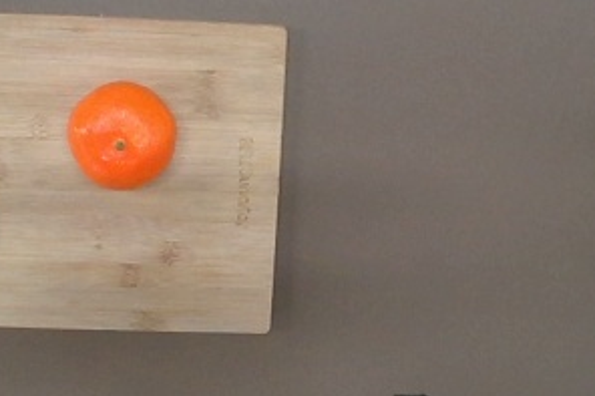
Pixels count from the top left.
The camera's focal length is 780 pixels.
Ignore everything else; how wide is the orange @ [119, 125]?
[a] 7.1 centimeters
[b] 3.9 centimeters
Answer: a
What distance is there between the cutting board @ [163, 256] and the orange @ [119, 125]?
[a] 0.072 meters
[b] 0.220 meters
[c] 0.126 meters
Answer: c
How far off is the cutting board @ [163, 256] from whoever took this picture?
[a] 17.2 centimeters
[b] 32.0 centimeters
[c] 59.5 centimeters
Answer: c
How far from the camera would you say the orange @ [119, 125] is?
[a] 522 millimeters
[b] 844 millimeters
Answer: a
